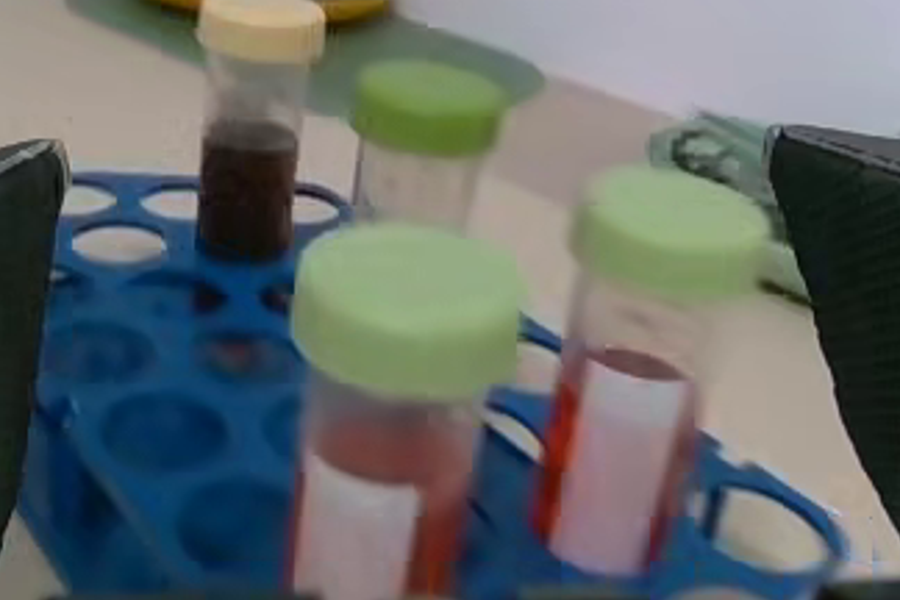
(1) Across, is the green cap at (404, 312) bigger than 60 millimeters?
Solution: no
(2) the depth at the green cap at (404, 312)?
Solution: 151 millimeters
